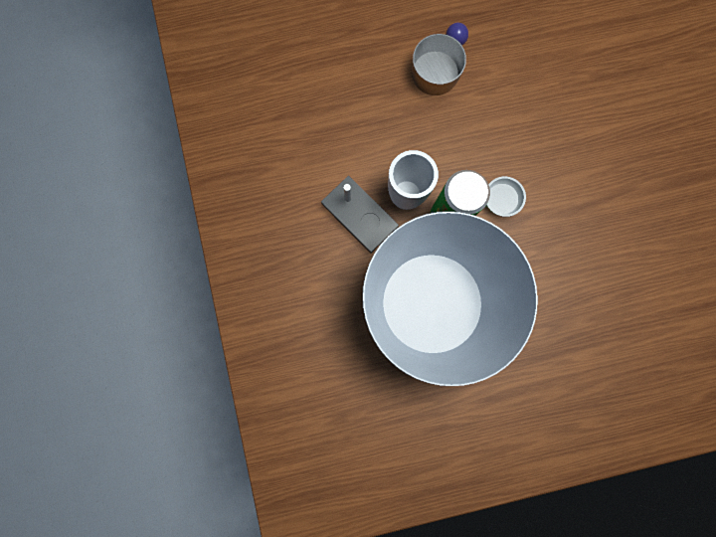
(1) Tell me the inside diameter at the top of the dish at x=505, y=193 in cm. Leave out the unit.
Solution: 5.1
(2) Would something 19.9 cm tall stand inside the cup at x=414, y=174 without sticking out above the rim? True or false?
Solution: False.
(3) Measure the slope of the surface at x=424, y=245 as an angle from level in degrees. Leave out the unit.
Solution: 78
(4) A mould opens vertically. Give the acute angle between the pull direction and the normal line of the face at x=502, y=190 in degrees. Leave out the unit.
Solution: 0
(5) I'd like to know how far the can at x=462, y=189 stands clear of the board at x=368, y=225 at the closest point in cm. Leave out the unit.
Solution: 4.6
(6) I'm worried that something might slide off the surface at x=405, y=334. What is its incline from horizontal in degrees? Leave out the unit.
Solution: 1
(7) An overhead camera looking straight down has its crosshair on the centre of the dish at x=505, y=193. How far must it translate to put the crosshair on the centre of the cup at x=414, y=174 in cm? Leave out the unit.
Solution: 13.6
